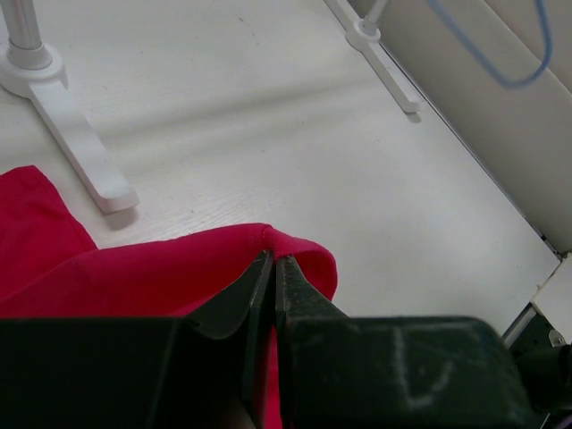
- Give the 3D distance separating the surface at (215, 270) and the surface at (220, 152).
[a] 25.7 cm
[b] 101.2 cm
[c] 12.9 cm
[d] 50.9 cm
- a
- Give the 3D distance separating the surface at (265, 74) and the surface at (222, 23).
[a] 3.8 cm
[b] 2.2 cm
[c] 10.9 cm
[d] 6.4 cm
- c
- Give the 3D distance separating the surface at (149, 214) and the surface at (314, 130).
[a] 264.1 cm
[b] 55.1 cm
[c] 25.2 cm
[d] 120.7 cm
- c
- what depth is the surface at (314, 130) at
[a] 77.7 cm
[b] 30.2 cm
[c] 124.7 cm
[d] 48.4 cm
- d
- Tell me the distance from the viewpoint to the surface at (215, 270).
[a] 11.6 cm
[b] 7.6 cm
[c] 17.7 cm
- c
